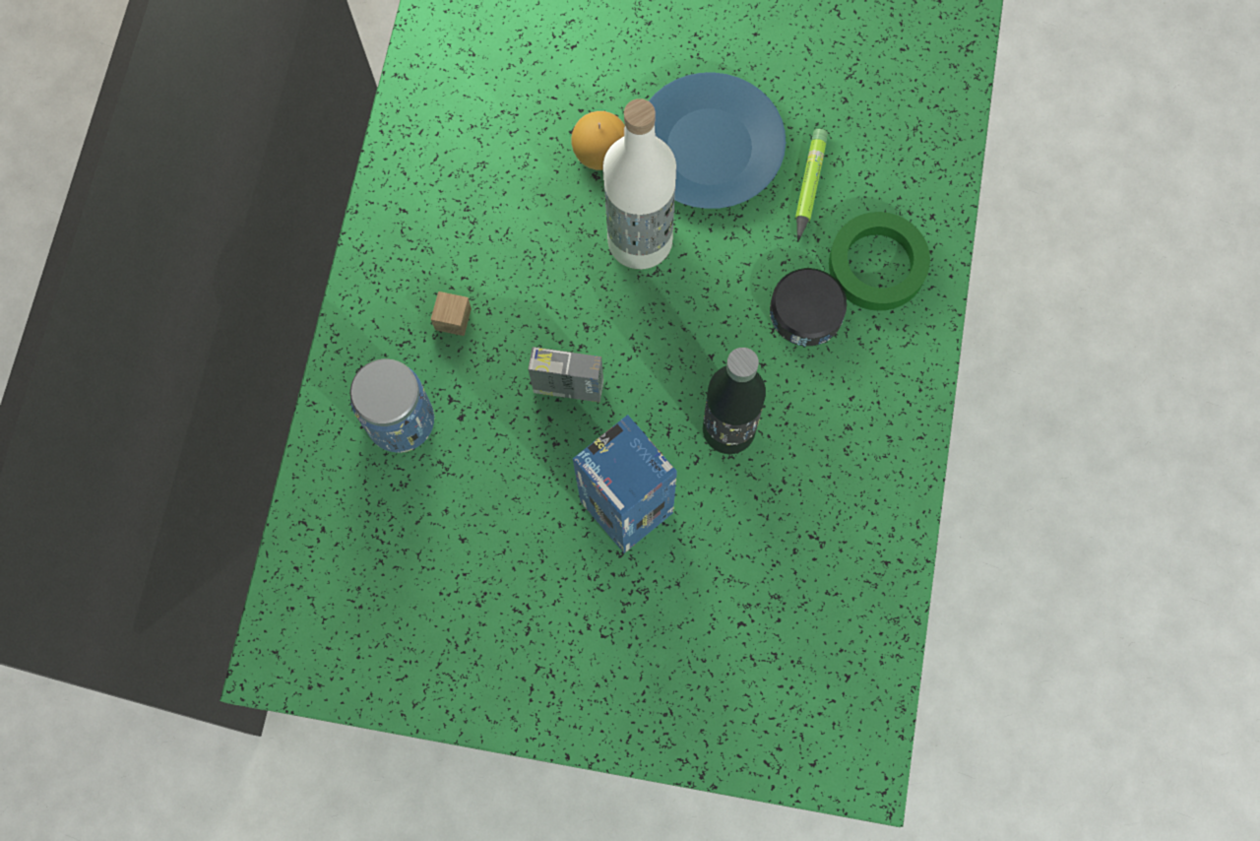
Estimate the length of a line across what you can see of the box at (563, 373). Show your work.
Real span ~ 8.1 cm
Edge pixels: (529, 369), (603, 379)
Span in pixels = sqrt((603 - 529)**2 + (379 - 369)**2) = 75 px
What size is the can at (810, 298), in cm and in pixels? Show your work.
Real span ~ 9.1 cm
Edge pixels: (795, 344), (820, 270)
Span in pixels = sqrt((820 - 795)**2 + (344 - 270)**2) = 78 px
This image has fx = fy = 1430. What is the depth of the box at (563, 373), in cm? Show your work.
Depth = focal length * real span / span in pixels = 1430 * 8.1 / 75 = 154.4 cm
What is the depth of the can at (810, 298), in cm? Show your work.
Depth = focal length * real span / span in pixels = 1430 * 9.1 / 78 = 166.8 cm
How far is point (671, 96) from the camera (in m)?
1.709
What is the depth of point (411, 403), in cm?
150.3
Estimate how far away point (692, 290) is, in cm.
165.6
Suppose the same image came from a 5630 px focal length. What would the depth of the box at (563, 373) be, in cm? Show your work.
Depth = focal length * real span / span in pixels = 5630 * 8.1 / 75 = 608.0 cm
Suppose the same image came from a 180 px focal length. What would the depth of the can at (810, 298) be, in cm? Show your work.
Depth = focal length * real span / span in pixels = 180 * 9.1 / 78 = 21.0 cm
